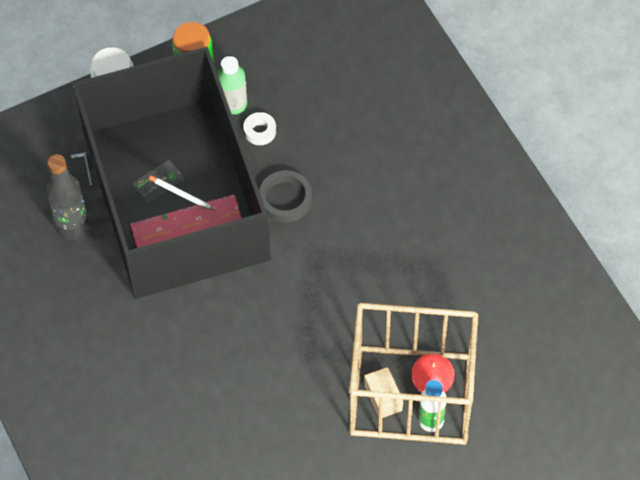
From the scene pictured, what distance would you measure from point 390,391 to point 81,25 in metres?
1.888

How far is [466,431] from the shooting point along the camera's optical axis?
3.344 meters

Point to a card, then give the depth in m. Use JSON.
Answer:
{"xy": [162, 174], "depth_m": 3.663}

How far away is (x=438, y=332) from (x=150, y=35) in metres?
1.701

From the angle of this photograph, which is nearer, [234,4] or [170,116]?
[170,116]

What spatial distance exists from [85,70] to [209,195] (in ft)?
4.364

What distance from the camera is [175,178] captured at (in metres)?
3.659

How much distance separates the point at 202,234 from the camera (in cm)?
341.4

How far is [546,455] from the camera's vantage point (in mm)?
3383

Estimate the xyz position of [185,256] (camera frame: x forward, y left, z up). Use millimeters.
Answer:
(3462, 240, -29)

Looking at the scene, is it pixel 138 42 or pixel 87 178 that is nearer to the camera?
pixel 87 178

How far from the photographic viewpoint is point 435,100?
374.1 centimetres

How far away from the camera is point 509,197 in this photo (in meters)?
3.635

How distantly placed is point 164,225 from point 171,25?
151.0 cm

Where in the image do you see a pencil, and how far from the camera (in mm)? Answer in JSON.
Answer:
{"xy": [180, 192], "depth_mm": 3497}

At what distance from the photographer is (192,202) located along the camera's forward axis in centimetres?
363.4

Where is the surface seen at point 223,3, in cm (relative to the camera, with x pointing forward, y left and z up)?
(496.3, 24.7, 60.6)

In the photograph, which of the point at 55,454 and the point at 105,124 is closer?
the point at 55,454

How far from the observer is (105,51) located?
3.651 metres
